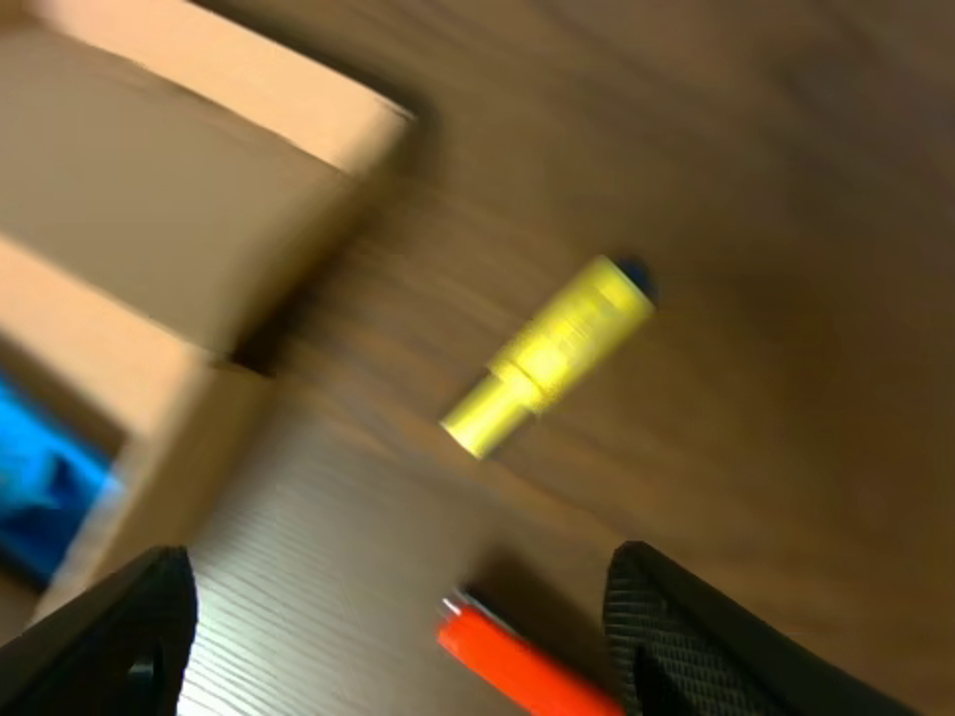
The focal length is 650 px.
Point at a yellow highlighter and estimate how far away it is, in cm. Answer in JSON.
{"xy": [599, 307], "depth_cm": 29.5}
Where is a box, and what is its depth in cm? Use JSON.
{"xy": [74, 170], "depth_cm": 25.1}
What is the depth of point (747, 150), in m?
0.315
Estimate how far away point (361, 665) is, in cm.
29.7
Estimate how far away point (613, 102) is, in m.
0.320
